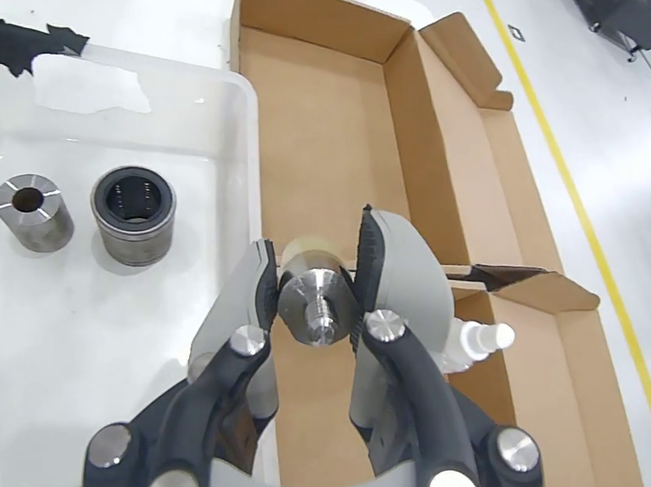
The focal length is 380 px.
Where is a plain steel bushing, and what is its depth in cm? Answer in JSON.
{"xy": [34, 214], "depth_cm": 23.8}
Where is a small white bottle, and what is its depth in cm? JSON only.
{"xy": [480, 339], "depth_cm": 24.3}
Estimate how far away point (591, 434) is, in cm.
42.4
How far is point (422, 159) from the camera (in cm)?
41.8
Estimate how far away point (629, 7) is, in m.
2.616
